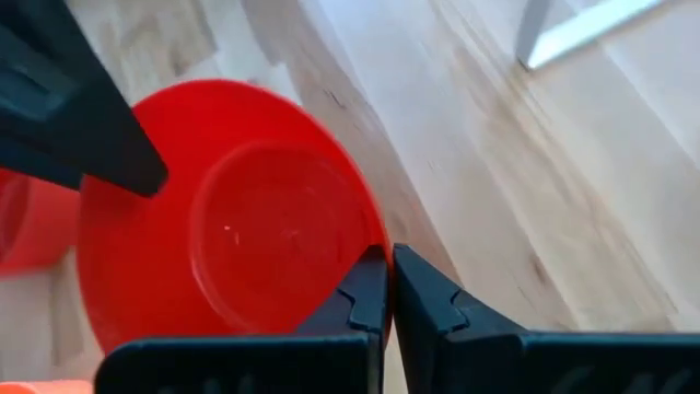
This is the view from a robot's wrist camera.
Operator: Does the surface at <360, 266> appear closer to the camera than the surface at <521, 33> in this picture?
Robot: Yep.
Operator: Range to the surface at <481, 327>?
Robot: ~6.0 cm.
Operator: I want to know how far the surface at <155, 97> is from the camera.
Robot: ~11.8 cm.
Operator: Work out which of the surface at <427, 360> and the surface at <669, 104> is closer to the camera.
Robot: The surface at <427, 360>.
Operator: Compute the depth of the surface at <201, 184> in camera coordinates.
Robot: ~14.2 cm.
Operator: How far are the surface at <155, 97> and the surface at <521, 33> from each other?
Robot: ~18.3 cm.
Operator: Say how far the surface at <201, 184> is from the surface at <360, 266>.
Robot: ~8.6 cm.
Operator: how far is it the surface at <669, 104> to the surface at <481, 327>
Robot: ~21.1 cm.
